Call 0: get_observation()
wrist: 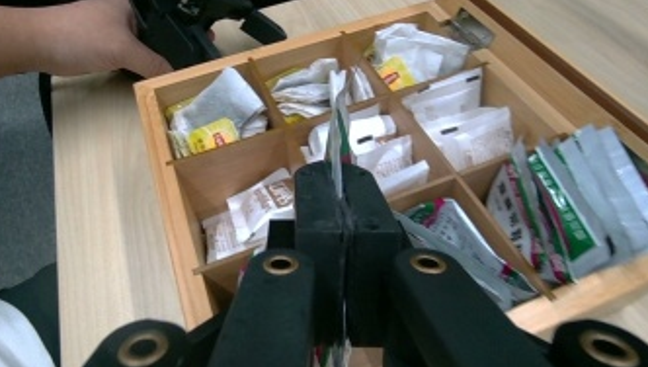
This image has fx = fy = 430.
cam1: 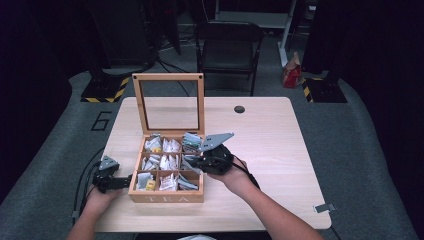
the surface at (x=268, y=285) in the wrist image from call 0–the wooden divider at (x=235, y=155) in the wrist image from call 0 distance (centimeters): 19
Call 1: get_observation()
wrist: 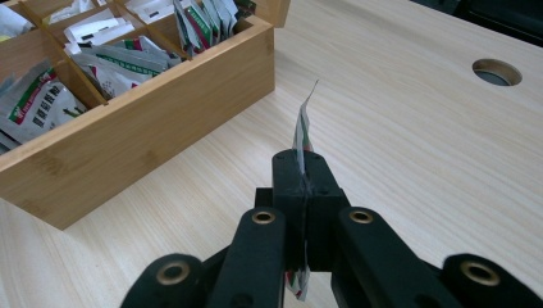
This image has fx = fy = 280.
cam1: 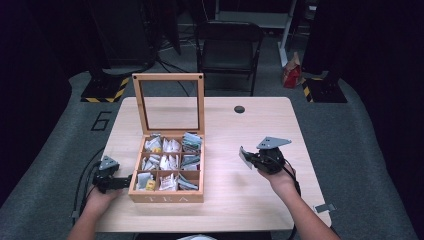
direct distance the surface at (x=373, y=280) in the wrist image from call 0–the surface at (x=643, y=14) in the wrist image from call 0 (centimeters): 51
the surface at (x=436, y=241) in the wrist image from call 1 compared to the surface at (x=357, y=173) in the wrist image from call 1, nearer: surface at (x=436, y=241) in the wrist image from call 1
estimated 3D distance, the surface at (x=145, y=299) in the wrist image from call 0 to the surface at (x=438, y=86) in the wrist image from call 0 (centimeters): 23
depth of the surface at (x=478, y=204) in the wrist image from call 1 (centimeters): 22
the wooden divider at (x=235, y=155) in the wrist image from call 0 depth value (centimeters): 25
